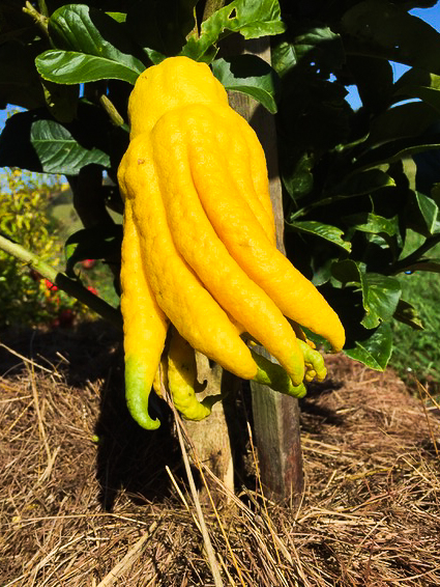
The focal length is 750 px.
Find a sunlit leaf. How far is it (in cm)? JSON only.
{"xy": [248, 78], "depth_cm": 48.4}
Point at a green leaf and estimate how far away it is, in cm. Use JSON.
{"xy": [81, 67], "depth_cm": 45.0}
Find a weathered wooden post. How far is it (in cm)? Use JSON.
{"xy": [264, 399], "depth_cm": 62.1}
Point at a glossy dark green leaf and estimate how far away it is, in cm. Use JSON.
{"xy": [88, 48], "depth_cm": 45.6}
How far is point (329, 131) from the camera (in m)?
0.551
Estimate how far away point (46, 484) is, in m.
0.708
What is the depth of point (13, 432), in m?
0.794
